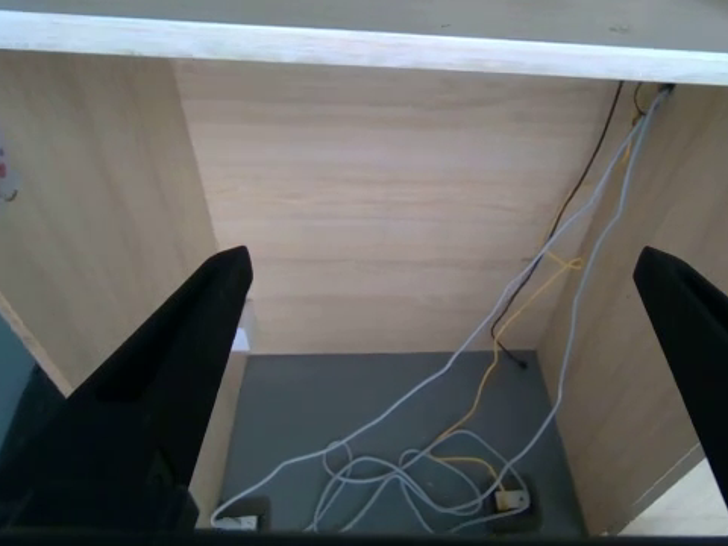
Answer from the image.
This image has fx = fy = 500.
Query: How far off is the surface at x=649, y=466 from whoever took this picture?
Result: 79.0 cm
Query: Check if the surface at x=407, y=175 is closer to camera than the surface at x=360, y=437. Yes or no?
Result: Yes
Query: How far does the surface at x=719, y=425 lie from the point of view of this shot?
Result: 9.2 cm
Query: How far does the camera sit from the surface at x=569, y=393?
Result: 106.2 cm
Query: Tell me how far into the scene the surface at x=408, y=284 sits, measured from the camera.
Result: 108.8 cm
Query: How far does the surface at x=476, y=490 lie from the point of view of this shot?
Result: 103.5 cm
